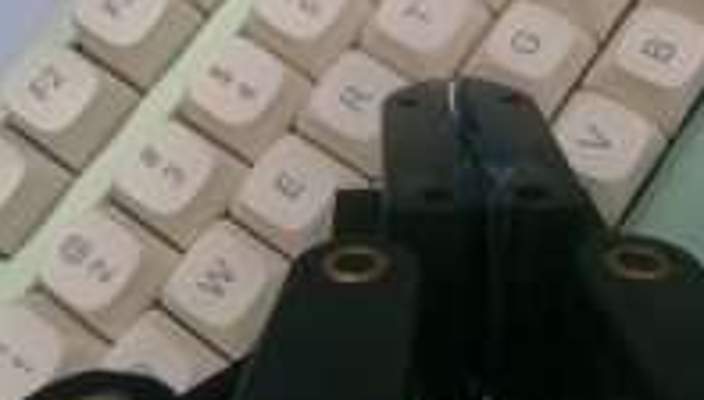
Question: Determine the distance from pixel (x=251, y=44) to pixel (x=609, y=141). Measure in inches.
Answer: 2.4 inches

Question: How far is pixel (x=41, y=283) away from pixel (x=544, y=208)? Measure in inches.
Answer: 3.6 inches

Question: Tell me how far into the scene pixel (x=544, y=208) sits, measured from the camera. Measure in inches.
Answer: 3.2 inches

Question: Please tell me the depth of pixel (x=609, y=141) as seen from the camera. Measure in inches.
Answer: 4.7 inches

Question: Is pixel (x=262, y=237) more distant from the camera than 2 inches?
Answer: yes

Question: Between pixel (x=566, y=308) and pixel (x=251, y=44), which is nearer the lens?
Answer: pixel (x=566, y=308)

